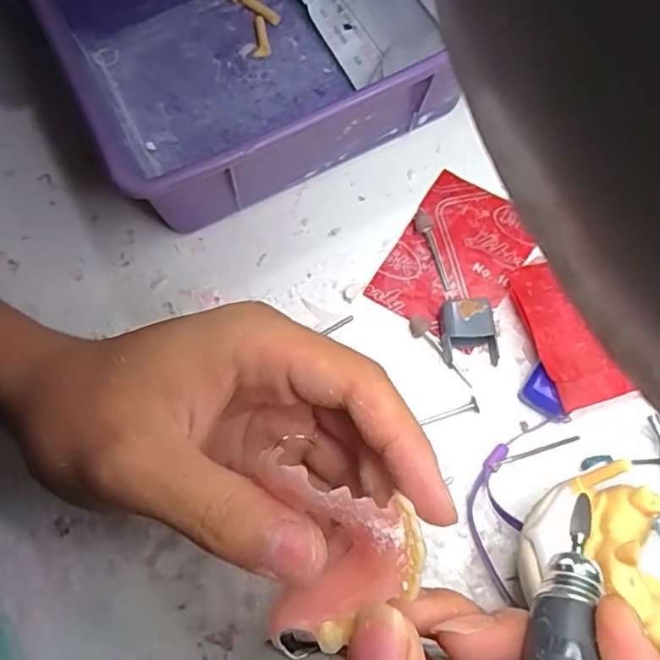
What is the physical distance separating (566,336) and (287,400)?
0.471ft

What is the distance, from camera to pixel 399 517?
0.505 ft

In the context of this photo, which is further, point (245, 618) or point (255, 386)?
point (245, 618)

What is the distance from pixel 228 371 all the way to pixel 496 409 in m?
0.145

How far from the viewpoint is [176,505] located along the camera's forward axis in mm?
154

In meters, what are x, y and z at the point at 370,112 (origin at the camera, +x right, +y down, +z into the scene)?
(0.019, -0.101, 0.274)

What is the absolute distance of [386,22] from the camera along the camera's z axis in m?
0.315

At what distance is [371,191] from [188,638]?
224 mm

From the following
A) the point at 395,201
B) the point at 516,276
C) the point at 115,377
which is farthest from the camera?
the point at 395,201

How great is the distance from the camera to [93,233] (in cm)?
30.5

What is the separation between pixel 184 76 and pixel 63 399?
0.742 feet

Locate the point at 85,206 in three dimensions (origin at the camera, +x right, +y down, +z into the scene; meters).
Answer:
(-0.128, -0.065, 0.310)

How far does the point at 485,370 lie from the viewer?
276mm

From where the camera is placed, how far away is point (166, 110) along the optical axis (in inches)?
12.68

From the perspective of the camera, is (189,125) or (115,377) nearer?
(115,377)

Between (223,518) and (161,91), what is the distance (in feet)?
0.837

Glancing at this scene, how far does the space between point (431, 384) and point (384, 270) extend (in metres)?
0.061

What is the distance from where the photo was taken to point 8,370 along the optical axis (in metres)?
0.187

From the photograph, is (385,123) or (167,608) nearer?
(167,608)

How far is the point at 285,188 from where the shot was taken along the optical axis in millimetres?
306

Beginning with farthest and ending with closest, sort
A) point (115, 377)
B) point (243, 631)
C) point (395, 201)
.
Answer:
point (395, 201) → point (243, 631) → point (115, 377)

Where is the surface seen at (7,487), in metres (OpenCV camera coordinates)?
(-0.148, 0.072, 0.271)

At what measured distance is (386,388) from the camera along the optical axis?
0.165m
